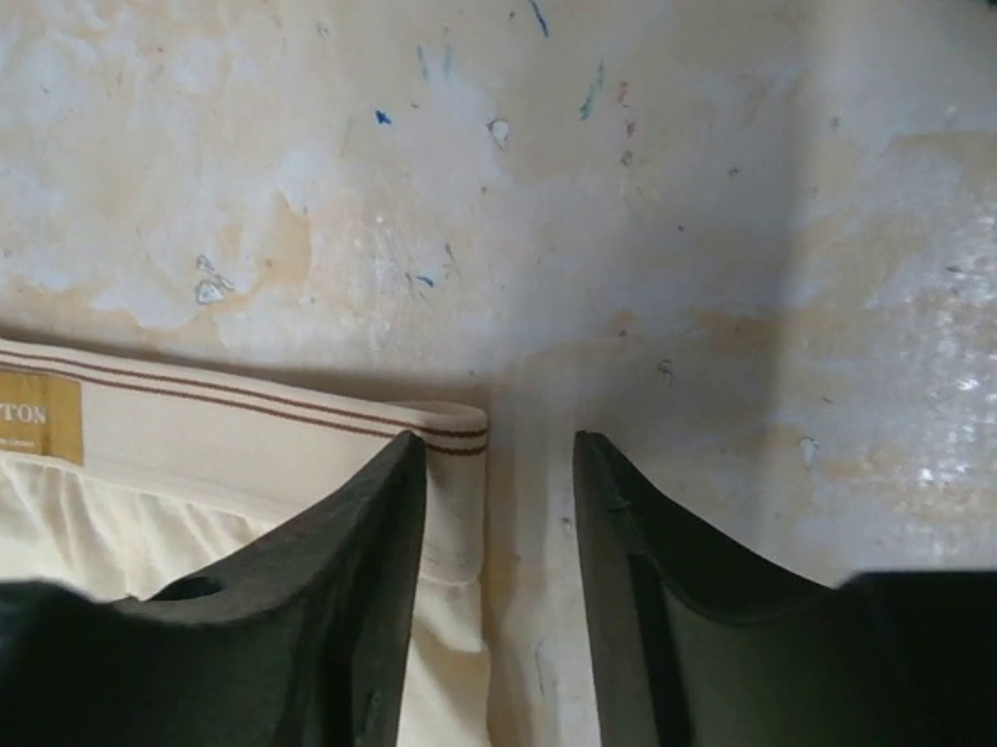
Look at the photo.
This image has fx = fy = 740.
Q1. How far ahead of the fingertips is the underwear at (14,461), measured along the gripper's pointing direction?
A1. 3 cm

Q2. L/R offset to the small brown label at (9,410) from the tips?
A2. Left 14 cm

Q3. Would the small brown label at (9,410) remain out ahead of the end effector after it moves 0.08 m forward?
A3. No

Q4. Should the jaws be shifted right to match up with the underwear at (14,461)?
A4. No

